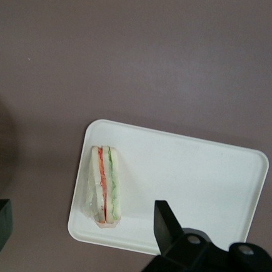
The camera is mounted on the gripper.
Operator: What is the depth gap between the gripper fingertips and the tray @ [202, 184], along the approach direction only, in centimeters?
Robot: About 32.1 centimeters along the axis.
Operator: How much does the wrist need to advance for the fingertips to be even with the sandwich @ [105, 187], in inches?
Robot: 10.2 inches from the fingertips.
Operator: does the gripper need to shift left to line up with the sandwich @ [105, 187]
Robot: Nope.
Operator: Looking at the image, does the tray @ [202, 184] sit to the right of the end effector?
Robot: Yep.
